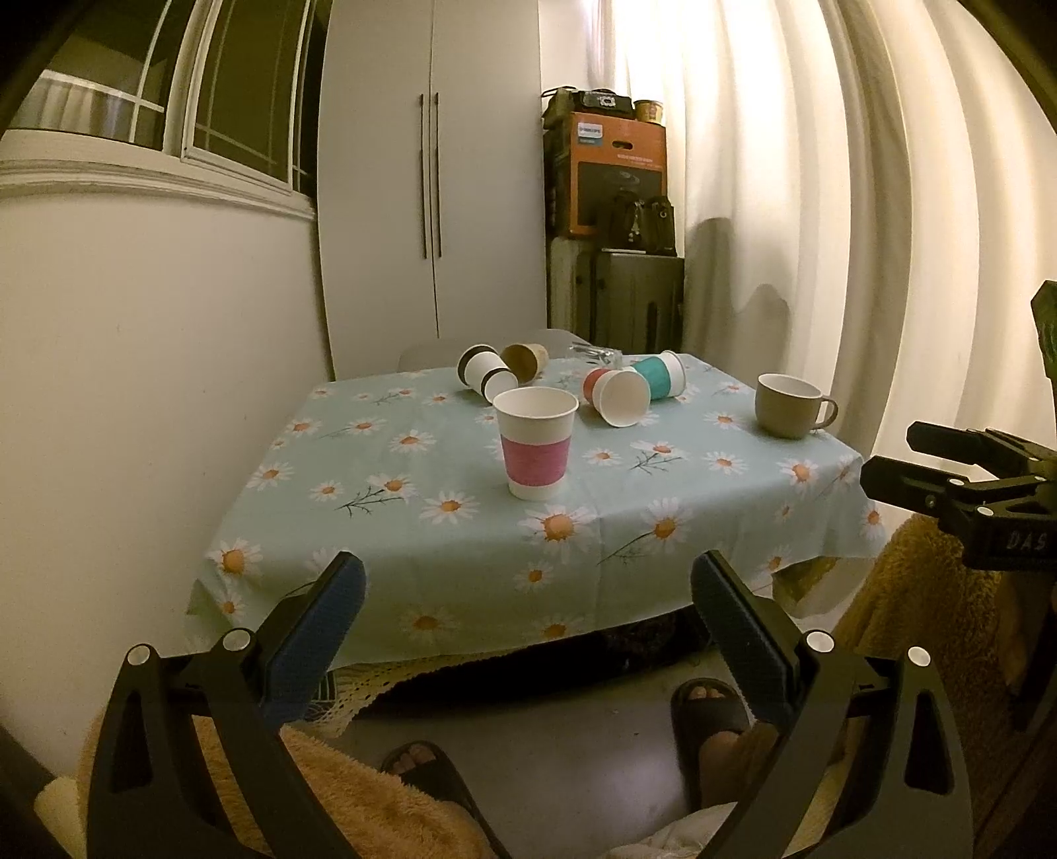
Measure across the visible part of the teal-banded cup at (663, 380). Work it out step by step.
Actual size ≈ 7.0 cm
Endpoints: (651, 355), (672, 397)
Apparent size = √((672 − 651)² + (397 − 355)²) = 47 px
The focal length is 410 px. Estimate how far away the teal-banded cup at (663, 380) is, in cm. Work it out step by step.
Depth = focal length × actual size ÷ apparent size = 410 × 7.0 ÷ 47 = 61.1 cm
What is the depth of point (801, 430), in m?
0.47
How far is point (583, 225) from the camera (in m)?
1.42
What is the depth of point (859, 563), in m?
0.50
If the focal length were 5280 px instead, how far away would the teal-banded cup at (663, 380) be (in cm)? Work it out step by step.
Depth = focal length × actual size ÷ apparent size = 5280 × 7.0 ÷ 47 = 786.4 cm
